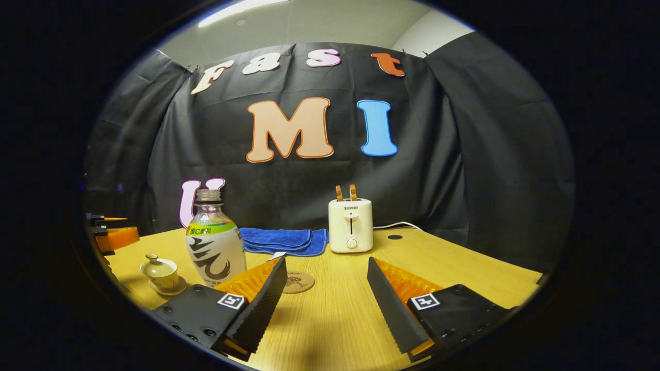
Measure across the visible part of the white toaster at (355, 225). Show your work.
Physical span ≈ 12.8 cm
Edges: (328, 225), (372, 225)
Span in the image = 372 − 328 = 44 px
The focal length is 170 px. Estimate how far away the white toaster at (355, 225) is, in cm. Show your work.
Depth = focal length × physical span / span in the image = 170 × 12.8 / 44 = 49.5 cm
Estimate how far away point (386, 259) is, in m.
0.40
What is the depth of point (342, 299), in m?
0.23
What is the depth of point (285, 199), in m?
0.71
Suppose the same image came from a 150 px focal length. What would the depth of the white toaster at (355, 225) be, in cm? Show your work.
Depth = focal length × physical span / span in the image = 150 × 12.8 / 44 = 43.6 cm
